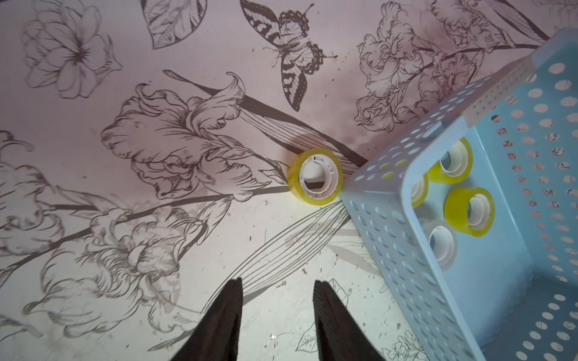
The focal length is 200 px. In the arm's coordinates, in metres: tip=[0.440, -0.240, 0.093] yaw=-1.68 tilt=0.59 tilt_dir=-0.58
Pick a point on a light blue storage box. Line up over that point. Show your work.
Light blue storage box: pixel (492, 309)
Where the gripper would land: (252, 245)
Gap right in the picture ≈ 0.291 m
Gap up in the picture ≈ -0.093 m
Picture right, in the arm's axes = (cos(yaw), sin(yaw)) = (cos(-1.68), sin(-1.68)) = (-0.109, -0.994)
Picture up, in the arm's axes = (-sin(yaw), cos(yaw)) = (0.994, -0.109)
Move = gap right · picture right + gap up · picture up = 0.291 · (-0.109, -0.994) + (-0.093) · (0.994, -0.109) = (-0.124, -0.279) m
Goal = tip + move = (0.440, -0.240) + (-0.124, -0.279) = (0.316, -0.519) m
Distance to move = √((-0.124)² + (-0.279)²) = 0.305 m
Lined up before the move (within 0.02 m)? 0.305 ≥ 0.02, so no
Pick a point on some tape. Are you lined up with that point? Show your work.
Tape: pixel (318, 196)
Where the gripper would land: (252, 245)
Gap right in the picture ≈ 0.053 m
Gap up in the picture ≈ 0.039 m
Picture right, in the arm's axes = (cos(yaw), sin(yaw)) = (cos(-1.68), sin(-1.68)) = (-0.109, -0.994)
Picture up, in the arm's axes = (-sin(yaw), cos(yaw)) = (0.994, -0.109)
Move = gap right · picture right + gap up · picture up = 0.053 · (-0.109, -0.994) + 0.039 · (0.994, -0.109) = (0.033, -0.057) m
Goal = tip + move = (0.440, -0.240) + (0.033, -0.057) = (0.473, -0.297) m
Distance to move = √(0.033² + (-0.057)²) = 0.066 m
Lined up (within 0.02 m)? 0.066 ≥ 0.02, so no
